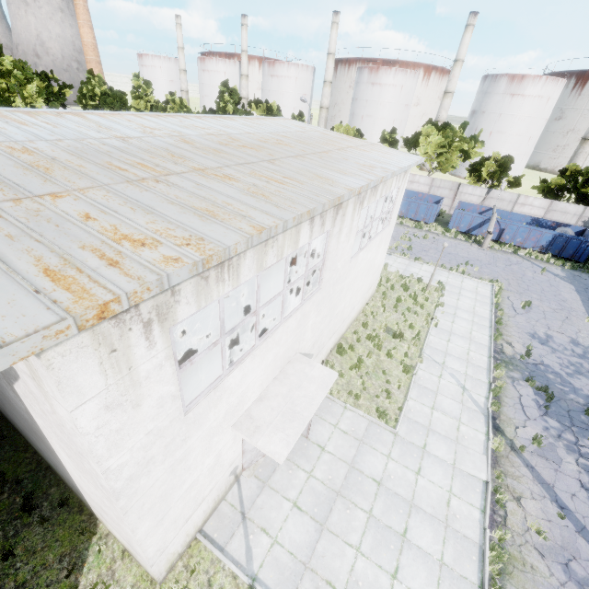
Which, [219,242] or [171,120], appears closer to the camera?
[219,242]

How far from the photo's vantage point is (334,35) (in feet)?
196

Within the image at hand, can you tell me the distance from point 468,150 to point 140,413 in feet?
143

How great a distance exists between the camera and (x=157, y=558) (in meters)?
6.40

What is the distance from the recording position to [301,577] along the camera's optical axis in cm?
736

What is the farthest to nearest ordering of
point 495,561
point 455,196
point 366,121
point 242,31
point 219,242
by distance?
1. point 242,31
2. point 366,121
3. point 455,196
4. point 495,561
5. point 219,242

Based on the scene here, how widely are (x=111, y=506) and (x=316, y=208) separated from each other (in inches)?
261

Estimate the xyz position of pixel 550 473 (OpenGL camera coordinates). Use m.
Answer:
(8.88, -6.20, -10.20)

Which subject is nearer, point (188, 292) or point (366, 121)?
point (188, 292)

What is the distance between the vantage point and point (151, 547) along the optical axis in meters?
6.00

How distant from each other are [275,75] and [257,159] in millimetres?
77499

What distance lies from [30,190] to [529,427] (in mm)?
16416

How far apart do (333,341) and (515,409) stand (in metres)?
8.04

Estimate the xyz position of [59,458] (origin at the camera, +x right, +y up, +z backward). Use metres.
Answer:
(-5.03, -3.52, -6.30)

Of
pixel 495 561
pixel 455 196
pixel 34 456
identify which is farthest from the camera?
pixel 455 196

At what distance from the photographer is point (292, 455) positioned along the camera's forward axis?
32.4 feet

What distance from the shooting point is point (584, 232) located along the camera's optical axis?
94.6 ft

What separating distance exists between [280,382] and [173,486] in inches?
141

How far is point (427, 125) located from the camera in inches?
1441

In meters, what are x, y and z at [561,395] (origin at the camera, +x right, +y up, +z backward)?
(12.06, -4.55, -13.29)

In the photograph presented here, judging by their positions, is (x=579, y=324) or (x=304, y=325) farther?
(x=579, y=324)

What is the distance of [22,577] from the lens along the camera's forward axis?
6891 mm

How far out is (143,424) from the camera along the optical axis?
14.7 feet
